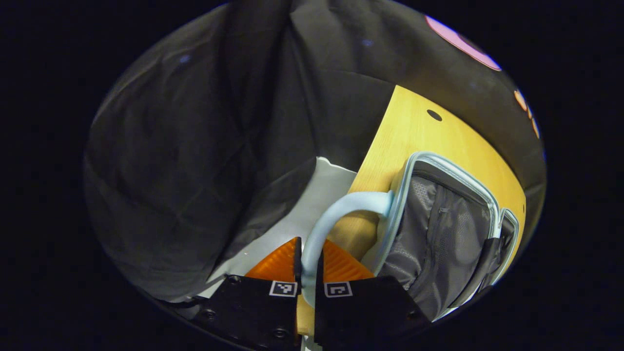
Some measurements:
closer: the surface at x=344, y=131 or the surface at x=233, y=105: The surface at x=233, y=105.
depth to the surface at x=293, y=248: 11.2 centimeters.
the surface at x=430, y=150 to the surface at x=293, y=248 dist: 34.1 centimeters.
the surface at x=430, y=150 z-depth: 26.5 centimeters.
